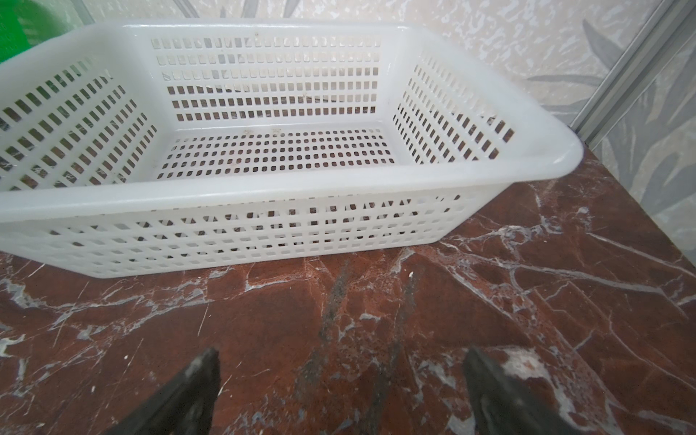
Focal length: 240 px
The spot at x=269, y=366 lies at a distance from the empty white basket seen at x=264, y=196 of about 10.9 cm.
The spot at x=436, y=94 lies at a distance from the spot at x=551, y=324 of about 20.3 cm.
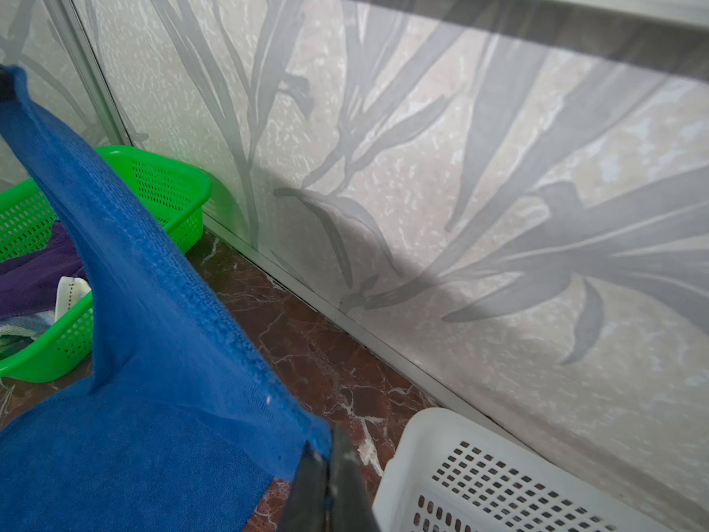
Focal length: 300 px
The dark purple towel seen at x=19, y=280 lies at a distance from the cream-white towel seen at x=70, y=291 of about 5.9 cm.
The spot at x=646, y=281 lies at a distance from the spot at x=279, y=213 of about 39.6 cm.
